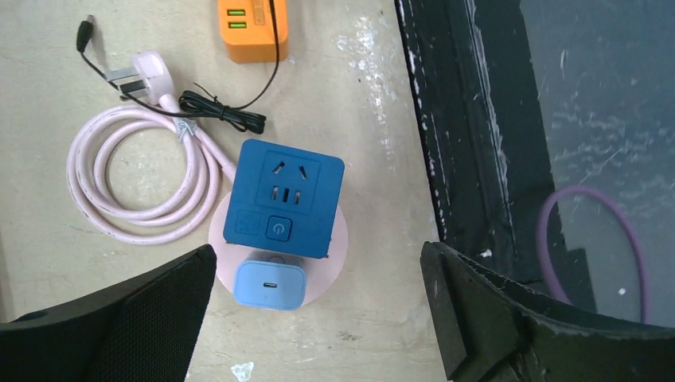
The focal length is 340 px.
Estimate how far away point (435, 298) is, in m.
0.131
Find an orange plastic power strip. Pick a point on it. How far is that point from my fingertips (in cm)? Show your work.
Where the fingertips would meet: at (324, 250), depth ≈ 14.8 cm
Orange plastic power strip: at (247, 32), depth ≈ 24.7 cm
Ahead = object depth - fingertip depth = 24.7 - 14.8 = 9.9 cm
Right of the fingertips ≈ -6.2 cm
Down from the fingertips ≈ -14.1 cm
Straight-line distance = √(ahead² + right² + down²) = √(9.9² + (-6.2)² + (-14.1)²) = 18.3 cm
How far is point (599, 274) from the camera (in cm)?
30.7
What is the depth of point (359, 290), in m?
0.283
